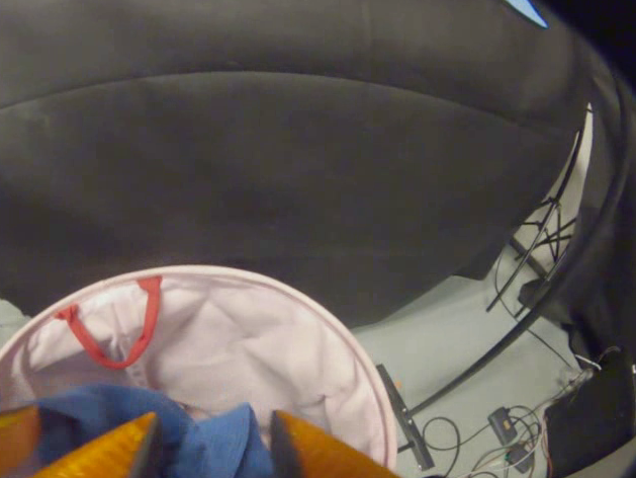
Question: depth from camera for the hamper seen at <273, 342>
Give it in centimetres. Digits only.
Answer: 34.1

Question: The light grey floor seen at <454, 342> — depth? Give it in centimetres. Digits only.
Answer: 90.4

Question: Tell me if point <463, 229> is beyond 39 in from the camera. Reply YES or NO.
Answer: NO

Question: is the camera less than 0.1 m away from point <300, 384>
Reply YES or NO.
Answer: NO

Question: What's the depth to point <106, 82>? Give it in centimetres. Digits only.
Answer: 30.9

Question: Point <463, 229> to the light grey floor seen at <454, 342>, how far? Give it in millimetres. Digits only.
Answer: 441

